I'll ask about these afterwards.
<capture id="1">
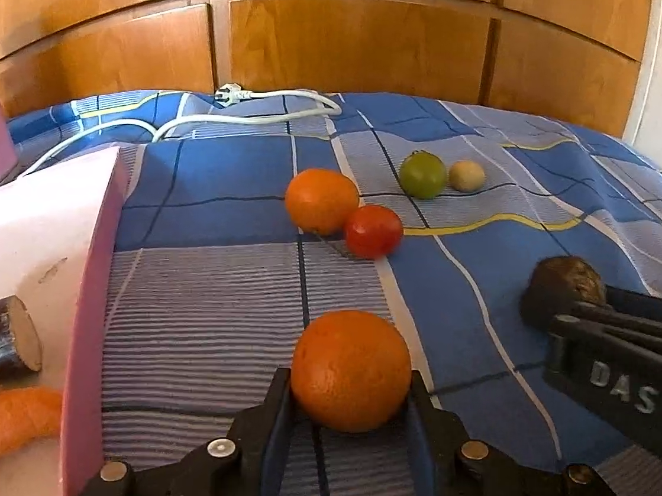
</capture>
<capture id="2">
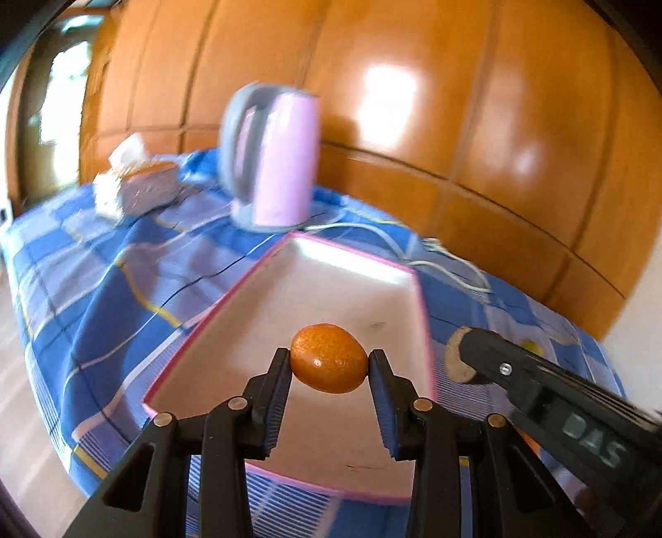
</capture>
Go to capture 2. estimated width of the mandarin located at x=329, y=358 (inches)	1.5
